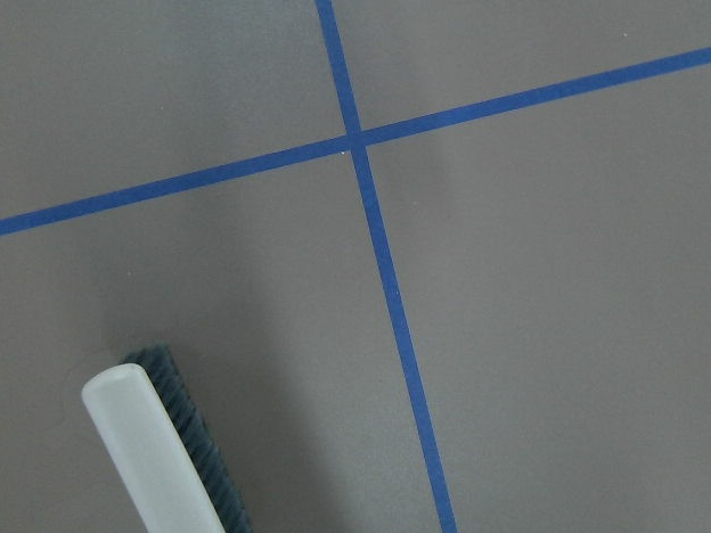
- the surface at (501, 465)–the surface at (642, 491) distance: 3.8 inches
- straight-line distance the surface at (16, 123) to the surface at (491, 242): 12.3 inches
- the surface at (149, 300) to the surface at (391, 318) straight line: 6.2 inches
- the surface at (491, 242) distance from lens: 13.5 inches
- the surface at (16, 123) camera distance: 13.0 inches
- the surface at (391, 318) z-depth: 13.6 inches
